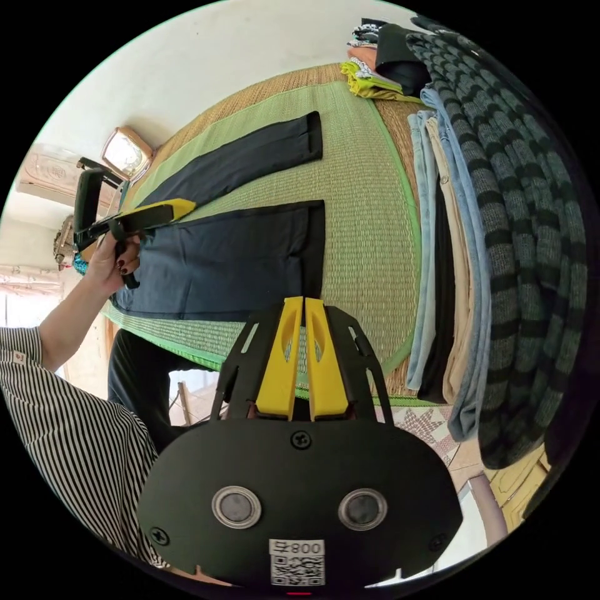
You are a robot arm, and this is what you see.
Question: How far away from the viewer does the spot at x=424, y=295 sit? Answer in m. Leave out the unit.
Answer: 0.141

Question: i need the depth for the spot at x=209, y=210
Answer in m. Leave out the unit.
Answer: 0.267

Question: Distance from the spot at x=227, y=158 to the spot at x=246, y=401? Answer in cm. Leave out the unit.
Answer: 41.5

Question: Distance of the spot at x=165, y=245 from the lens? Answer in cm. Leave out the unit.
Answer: 29.6

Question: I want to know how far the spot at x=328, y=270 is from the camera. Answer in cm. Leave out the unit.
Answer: 18.3

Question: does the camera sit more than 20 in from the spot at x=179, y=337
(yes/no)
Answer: no

